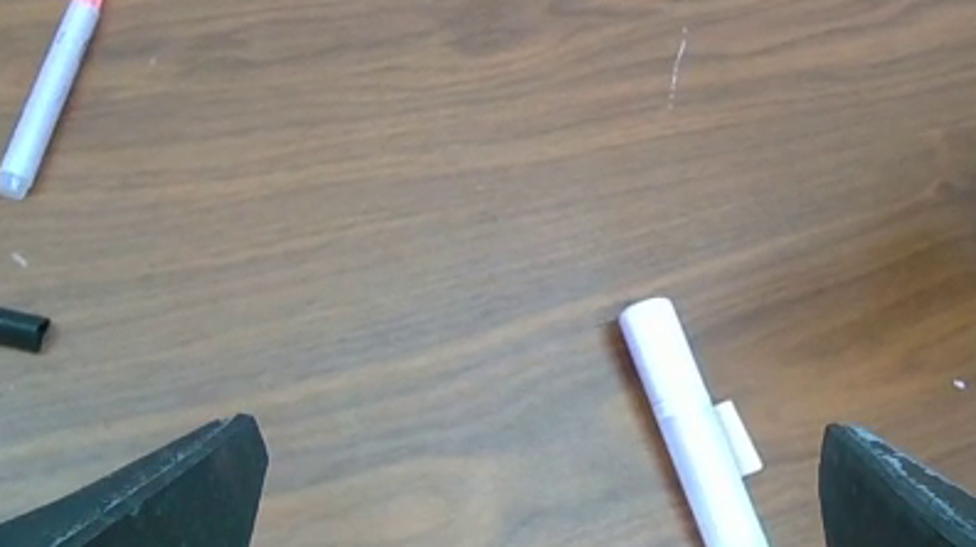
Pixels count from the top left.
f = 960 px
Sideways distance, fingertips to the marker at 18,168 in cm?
left by 19.3

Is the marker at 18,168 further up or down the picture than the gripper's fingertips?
up

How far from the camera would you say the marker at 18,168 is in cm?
33.7

